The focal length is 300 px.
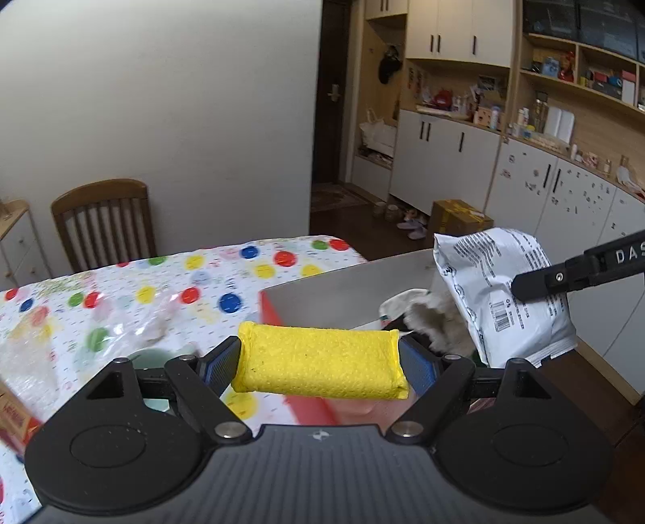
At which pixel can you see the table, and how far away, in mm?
(120, 290), 457 mm

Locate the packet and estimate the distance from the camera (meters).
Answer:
(503, 297), 0.180 meters

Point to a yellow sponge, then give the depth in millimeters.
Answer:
(321, 363), 138 millimeters

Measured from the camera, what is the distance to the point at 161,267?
1.719 ft

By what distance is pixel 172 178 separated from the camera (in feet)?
3.522

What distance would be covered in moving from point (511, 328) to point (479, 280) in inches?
1.70

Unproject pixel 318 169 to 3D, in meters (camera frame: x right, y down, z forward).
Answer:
(-0.015, -1.068, 3.116)

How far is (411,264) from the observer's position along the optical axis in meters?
0.422

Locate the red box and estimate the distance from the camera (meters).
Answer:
[268, 308], 0.308 meters

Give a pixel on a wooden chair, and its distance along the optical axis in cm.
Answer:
(105, 225), 99.9 cm

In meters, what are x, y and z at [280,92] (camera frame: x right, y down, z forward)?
(-0.161, -0.731, 1.090)

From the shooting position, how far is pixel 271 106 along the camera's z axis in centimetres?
111.1

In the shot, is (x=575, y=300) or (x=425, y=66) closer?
(x=575, y=300)

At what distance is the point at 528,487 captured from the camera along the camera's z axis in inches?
1.29

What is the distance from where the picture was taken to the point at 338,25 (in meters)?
2.319

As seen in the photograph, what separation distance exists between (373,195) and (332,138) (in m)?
0.761

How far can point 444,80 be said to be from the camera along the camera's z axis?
6.868 feet

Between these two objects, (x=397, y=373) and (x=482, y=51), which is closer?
(x=397, y=373)

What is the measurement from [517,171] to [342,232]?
1384 millimetres

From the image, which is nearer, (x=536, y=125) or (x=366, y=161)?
(x=536, y=125)

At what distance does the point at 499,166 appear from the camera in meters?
1.620

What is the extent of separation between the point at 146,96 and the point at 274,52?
53.3 centimetres
